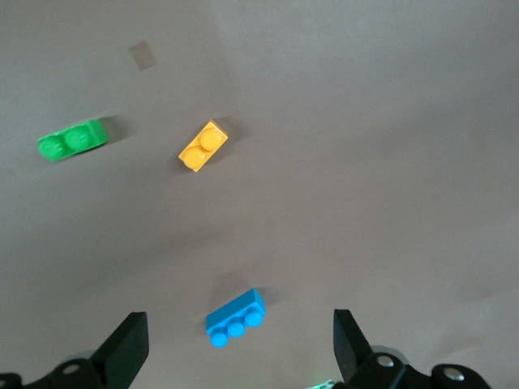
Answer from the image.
Input: The green two-stud brick @ <87, 135> is the target. Which way does the block @ <244, 312> have to move in the image to reach it, right or left?
Output: left
Input: In the picture, does the path from the block @ <244, 312> to the green two-stud brick @ <87, 135> go down or up?
Output: up
